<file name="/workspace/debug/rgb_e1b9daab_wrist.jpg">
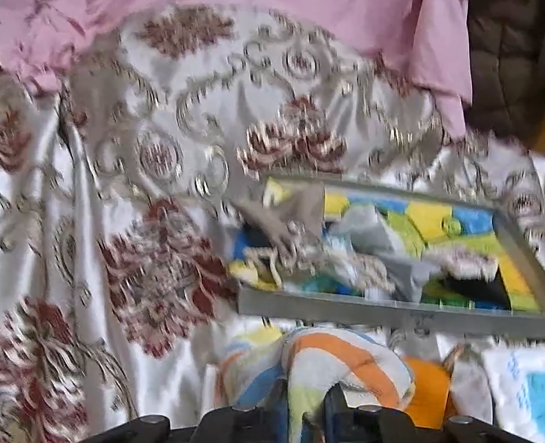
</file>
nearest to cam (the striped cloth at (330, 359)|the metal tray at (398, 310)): the striped cloth
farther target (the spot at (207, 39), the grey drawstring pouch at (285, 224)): the spot at (207, 39)
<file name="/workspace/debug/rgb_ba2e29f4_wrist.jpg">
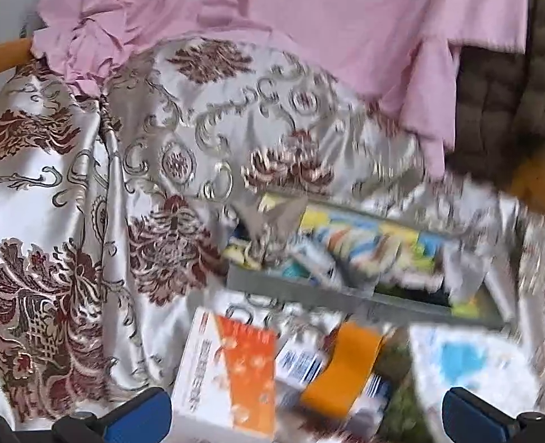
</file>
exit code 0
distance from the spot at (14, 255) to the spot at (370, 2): 43.6 inches
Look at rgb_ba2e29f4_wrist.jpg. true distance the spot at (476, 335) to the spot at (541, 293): 11.2 inches
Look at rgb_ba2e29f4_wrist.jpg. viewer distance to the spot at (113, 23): 36.0 inches
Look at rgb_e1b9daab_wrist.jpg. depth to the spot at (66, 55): 26.5 inches
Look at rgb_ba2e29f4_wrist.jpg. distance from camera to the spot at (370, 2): 41.8 inches
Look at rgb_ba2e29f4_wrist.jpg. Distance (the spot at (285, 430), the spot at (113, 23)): 39.0 inches
